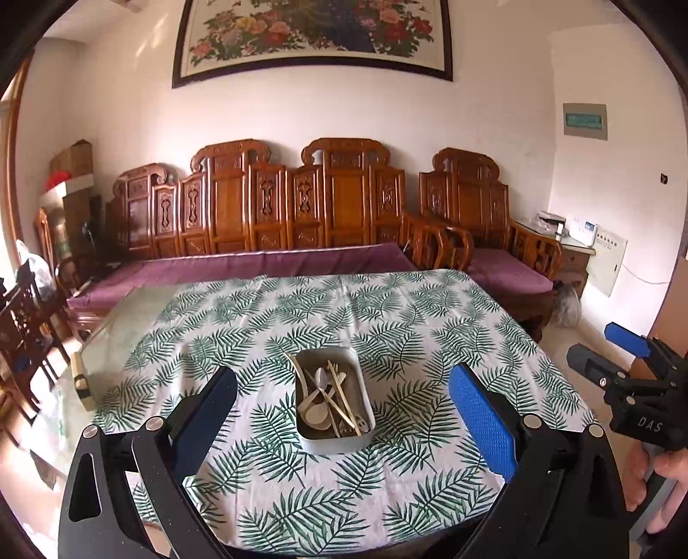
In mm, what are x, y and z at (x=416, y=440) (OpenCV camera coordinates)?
(124, 254, 391)

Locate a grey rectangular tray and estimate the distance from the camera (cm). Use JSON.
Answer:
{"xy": [363, 387], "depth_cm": 44.3}

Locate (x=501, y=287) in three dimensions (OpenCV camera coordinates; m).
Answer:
(0.758, -0.027, 1.111)

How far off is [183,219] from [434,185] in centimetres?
159.7

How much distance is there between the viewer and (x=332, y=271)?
1.243 metres

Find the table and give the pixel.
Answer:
(112,336)

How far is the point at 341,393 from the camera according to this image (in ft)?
1.510

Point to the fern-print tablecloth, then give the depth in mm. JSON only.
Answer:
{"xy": [387, 310], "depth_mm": 753}

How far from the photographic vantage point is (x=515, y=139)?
1.409 metres

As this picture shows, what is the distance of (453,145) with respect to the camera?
1438 mm

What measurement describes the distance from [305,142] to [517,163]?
5.054 ft

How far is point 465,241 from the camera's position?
104.9cm

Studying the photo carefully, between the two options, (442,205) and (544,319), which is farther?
(442,205)

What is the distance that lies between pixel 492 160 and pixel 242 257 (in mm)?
1754

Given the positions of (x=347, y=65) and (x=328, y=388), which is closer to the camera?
(x=328, y=388)

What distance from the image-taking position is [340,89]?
4.070 ft

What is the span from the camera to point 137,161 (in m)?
1.234

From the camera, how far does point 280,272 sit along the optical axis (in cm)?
123.5

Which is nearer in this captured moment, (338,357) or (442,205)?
(338,357)

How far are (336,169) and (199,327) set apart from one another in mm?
1176
